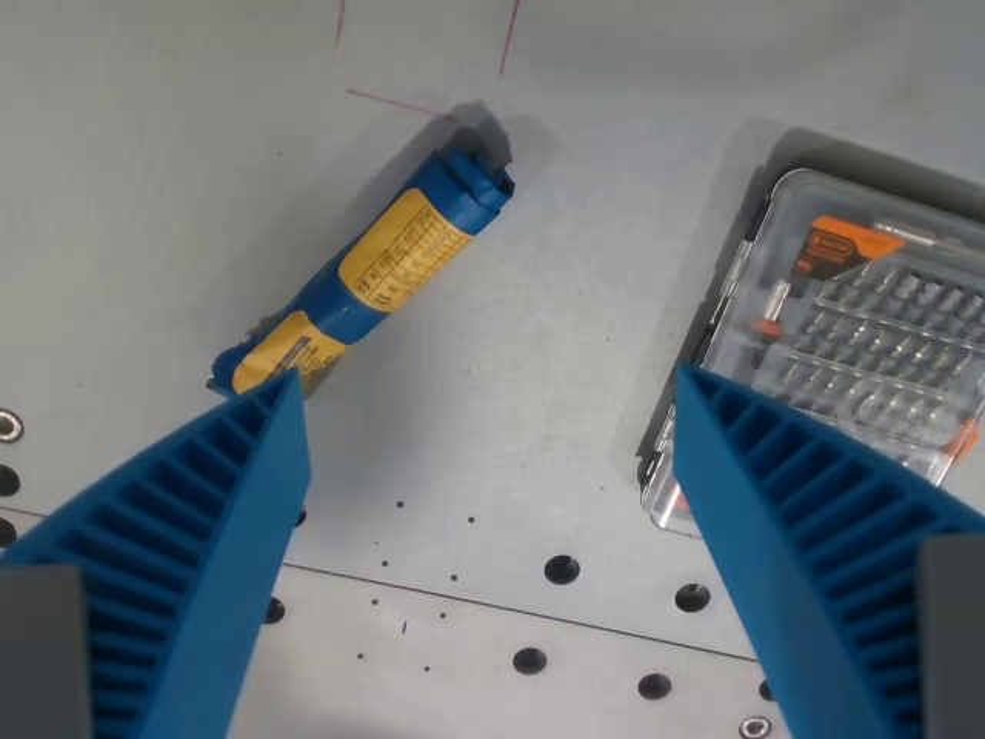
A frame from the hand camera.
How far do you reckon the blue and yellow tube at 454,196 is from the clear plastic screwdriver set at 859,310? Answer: 0.184 meters
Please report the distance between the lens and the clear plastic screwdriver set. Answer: 0.404 meters
